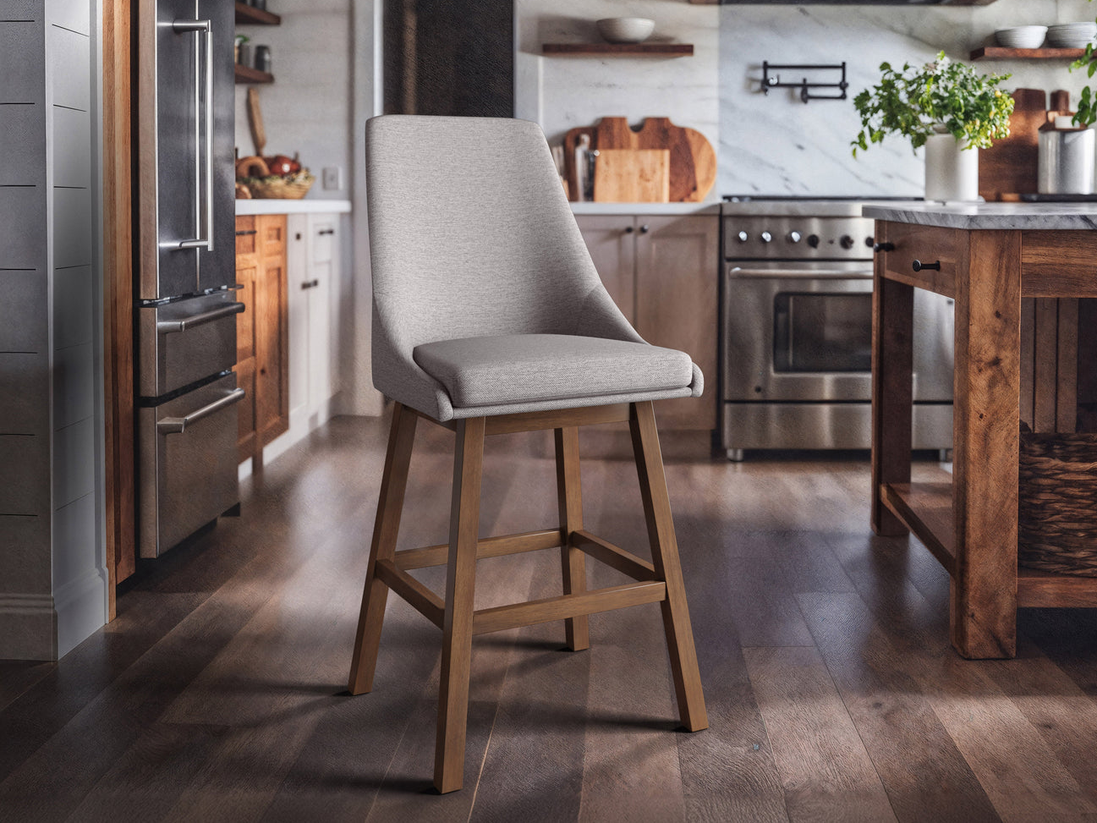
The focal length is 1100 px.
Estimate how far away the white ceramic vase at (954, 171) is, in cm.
310.2
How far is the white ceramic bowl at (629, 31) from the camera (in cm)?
434.8
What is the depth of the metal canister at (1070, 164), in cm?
427.3
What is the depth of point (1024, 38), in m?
4.297
